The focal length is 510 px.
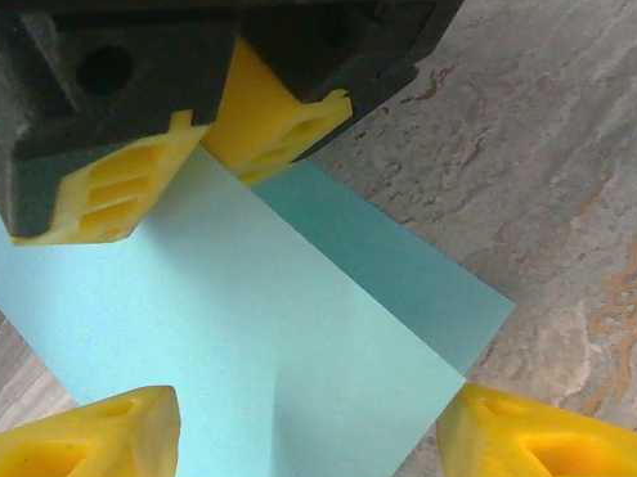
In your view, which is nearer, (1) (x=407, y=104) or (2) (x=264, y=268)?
(2) (x=264, y=268)

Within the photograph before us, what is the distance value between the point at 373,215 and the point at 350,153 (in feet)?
0.060

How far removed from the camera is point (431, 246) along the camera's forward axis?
127 millimetres

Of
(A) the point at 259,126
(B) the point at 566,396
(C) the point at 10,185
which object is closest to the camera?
(C) the point at 10,185

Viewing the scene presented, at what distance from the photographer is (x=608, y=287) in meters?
0.114

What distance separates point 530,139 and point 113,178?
98mm

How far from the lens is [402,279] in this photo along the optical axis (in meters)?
0.128

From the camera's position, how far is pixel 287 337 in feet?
0.307

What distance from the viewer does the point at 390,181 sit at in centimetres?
13.2

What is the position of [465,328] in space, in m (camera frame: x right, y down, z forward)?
(0.035, 0.021, 0.122)

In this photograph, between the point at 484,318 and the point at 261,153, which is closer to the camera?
the point at 261,153

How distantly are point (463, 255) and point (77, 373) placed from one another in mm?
111

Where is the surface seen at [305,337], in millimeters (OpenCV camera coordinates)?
(-2, 18, 91)

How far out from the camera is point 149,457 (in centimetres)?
7.9

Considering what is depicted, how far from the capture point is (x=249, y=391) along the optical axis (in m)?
0.102

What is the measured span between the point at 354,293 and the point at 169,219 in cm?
4.6

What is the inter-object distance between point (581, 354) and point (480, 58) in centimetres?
7.5

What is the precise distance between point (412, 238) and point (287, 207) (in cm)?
3.5

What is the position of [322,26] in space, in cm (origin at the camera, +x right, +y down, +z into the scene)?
(0.1, -3.0, 7.1)

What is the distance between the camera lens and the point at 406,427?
0.083m

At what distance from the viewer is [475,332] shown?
0.121m

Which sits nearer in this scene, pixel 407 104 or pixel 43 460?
pixel 43 460

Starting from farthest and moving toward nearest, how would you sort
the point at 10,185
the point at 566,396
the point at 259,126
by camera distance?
the point at 566,396 → the point at 259,126 → the point at 10,185
